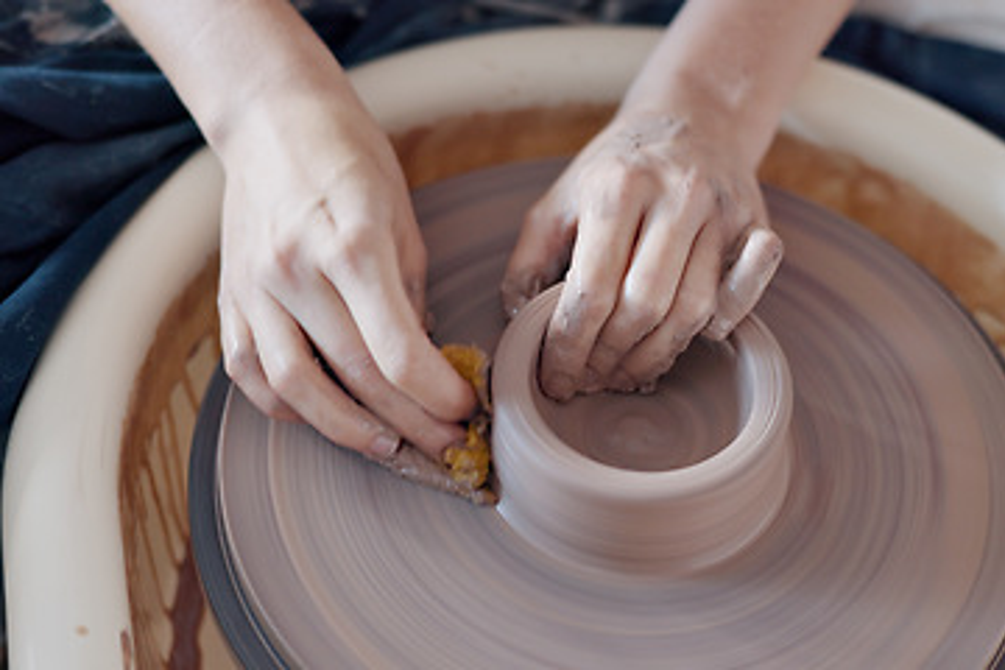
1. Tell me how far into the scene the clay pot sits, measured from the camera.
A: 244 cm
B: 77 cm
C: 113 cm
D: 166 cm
B
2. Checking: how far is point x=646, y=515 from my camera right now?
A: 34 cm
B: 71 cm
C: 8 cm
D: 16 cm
B
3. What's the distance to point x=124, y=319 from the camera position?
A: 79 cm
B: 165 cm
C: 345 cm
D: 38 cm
A
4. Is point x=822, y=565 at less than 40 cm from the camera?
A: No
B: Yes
A
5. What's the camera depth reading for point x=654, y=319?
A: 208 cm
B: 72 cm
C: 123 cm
B
